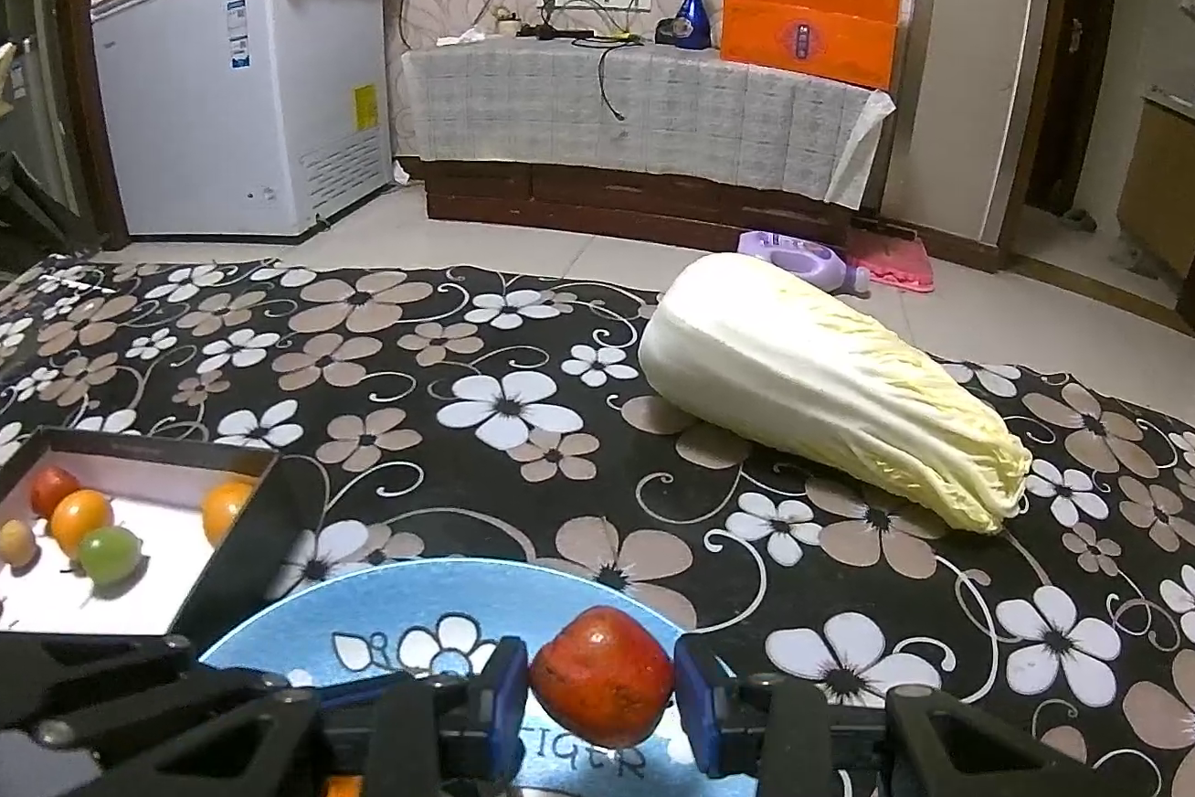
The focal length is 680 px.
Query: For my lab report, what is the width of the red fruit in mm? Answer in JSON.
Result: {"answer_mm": 28}
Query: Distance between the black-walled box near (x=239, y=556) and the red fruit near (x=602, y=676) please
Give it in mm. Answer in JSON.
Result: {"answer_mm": 175}
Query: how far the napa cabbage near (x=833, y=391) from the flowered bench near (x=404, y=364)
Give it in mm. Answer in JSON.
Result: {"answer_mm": 249}
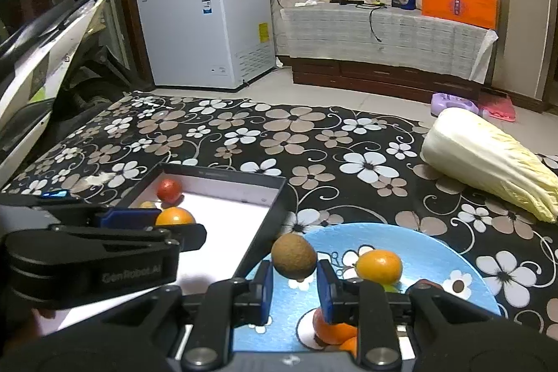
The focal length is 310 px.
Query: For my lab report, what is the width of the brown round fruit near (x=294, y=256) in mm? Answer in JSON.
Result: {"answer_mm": 24}
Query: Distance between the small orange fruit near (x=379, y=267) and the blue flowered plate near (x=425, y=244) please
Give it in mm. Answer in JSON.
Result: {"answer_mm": 50}
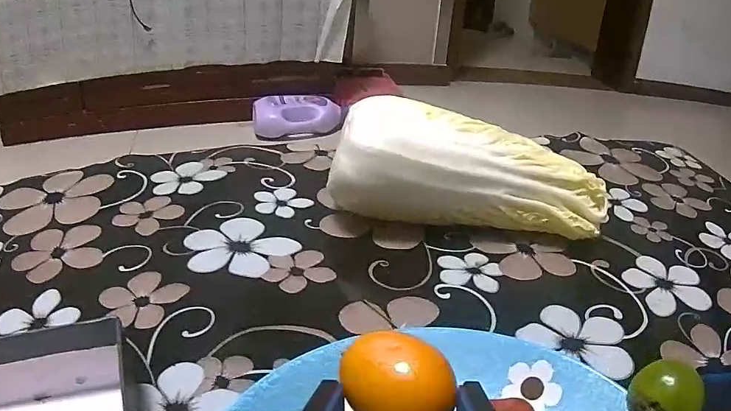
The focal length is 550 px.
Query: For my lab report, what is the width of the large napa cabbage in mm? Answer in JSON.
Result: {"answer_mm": 74}
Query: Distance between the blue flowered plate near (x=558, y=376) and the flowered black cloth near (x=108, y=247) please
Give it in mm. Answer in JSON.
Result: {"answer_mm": 300}
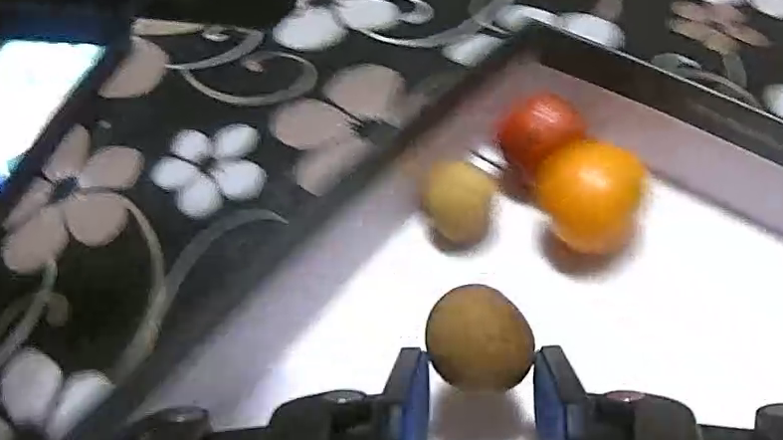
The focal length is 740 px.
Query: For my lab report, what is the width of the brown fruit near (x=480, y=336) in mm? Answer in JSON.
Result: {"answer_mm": 22}
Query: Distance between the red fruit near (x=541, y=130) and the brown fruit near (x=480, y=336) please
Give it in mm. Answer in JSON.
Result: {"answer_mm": 100}
